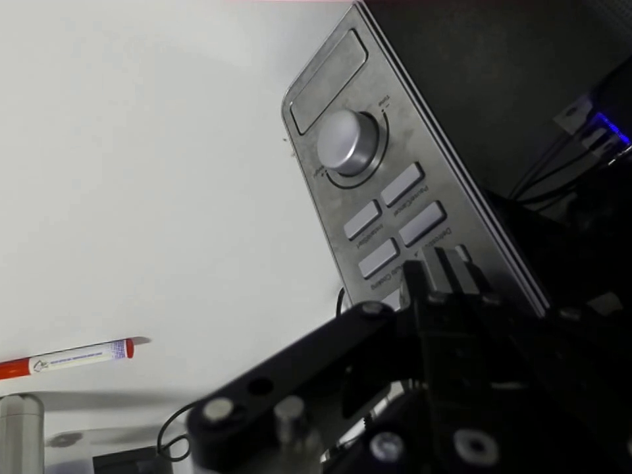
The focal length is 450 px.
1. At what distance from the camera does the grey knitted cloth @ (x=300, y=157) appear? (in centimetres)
Not in frame.
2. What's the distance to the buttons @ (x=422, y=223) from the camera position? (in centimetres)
Approximately 18.7 centimetres.
